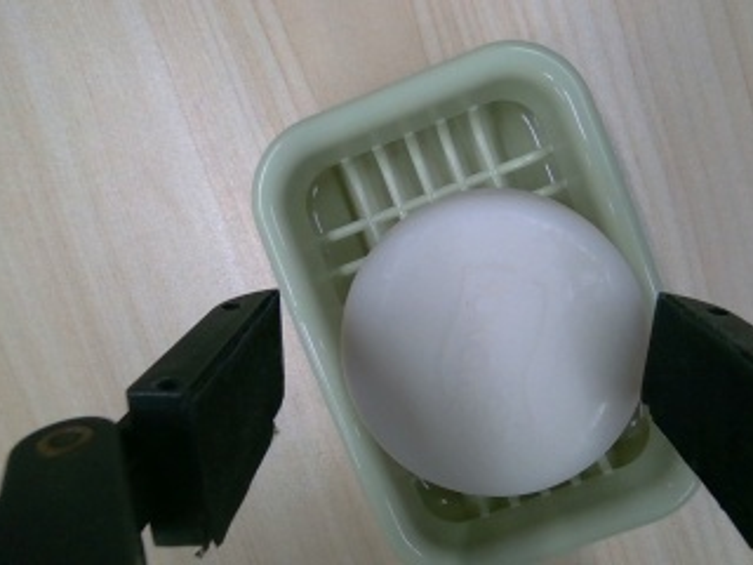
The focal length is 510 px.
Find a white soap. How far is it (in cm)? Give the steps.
Pixel: (490, 354)
Opposite edges: (468, 492), (519, 190)
Size in the image = sqrt((519 - 468)^2 + (492 - 190)^2) = 306 px
Actual size: about 6.3 cm
Distance from the camera = focal length * actual size / size in the image = 510 * 6.3 / 306 = 10.5 cm
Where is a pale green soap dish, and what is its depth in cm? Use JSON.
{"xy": [290, 236], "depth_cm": 12.3}
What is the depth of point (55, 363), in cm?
16.3
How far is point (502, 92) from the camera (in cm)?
12.4
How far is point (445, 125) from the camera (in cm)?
13.3
